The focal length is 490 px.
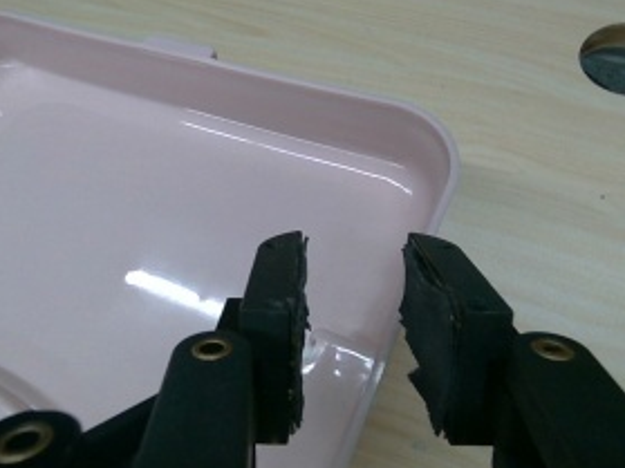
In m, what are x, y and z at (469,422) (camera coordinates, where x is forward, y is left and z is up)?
(0.077, -0.025, -0.030)

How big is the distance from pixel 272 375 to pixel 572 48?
10.84 inches

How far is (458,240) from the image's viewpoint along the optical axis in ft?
0.772

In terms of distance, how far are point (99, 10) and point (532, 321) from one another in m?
0.347

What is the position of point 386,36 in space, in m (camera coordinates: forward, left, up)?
(0.295, -0.045, 0.119)

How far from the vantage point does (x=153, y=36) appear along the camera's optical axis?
1.078 ft

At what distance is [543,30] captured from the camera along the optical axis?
27.7 centimetres

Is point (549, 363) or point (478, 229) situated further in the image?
point (478, 229)

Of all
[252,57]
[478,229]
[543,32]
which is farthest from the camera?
[252,57]

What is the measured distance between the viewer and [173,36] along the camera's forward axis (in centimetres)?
32.5

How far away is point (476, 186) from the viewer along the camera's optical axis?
0.804 feet

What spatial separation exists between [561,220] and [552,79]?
3.33 inches

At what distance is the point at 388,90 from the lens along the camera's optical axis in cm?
27.8

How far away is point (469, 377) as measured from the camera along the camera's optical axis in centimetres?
7.4

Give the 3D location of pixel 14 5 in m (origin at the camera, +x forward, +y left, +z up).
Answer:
(0.370, 0.227, 0.174)

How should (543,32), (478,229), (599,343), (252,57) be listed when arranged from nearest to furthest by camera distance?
(599,343)
(478,229)
(543,32)
(252,57)

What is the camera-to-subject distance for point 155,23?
13.14 inches

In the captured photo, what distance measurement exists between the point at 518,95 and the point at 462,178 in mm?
60

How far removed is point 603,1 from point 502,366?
292 millimetres

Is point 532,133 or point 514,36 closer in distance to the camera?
point 532,133

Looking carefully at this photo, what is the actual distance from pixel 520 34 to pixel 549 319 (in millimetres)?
166

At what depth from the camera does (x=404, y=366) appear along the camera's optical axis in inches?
8.51

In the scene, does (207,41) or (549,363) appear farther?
(207,41)
